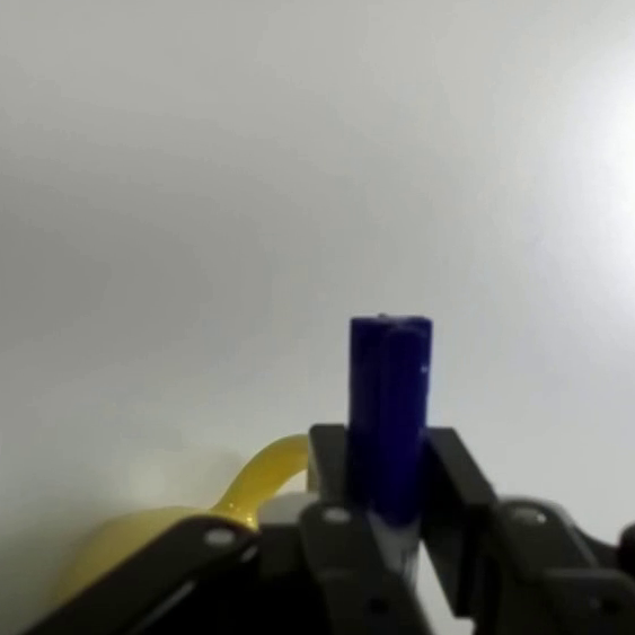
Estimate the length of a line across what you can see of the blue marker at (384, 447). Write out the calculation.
Real size ≈ 1.4 cm
Endpoints: (348, 446), (422, 449)
Size in the image = √((422 - 348)² + (449 - 446)²) = 74 px
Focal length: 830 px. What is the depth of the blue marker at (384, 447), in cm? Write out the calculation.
Distance from the camera = focal length · real size / size in the image = 830 · 1.4 / 74 = 15.7 cm
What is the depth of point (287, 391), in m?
0.315
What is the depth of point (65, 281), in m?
0.272
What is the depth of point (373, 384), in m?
0.150
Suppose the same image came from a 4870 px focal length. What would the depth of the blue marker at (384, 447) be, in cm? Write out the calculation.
Distance from the camera = focal length · real size / size in the image = 4870 · 1.4 / 74 = 92.1 cm
